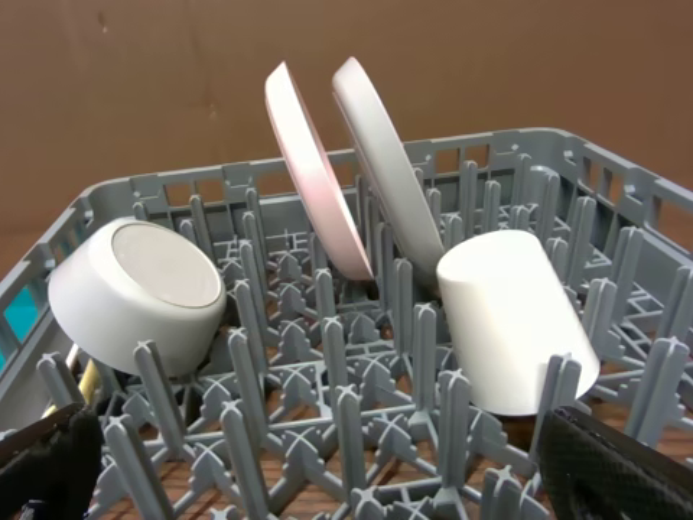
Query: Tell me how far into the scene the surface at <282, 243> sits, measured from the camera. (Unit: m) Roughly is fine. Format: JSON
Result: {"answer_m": 0.51}
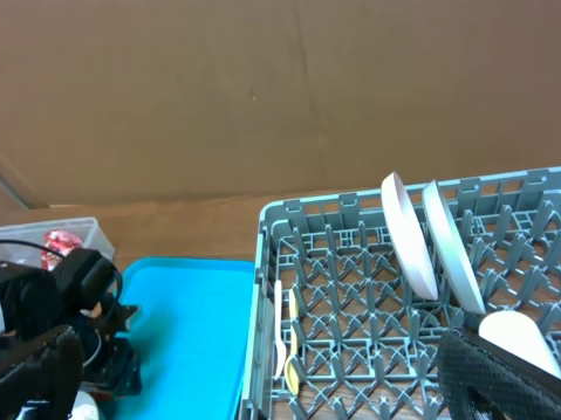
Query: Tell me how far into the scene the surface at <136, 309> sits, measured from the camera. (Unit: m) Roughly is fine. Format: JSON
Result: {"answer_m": 0.57}
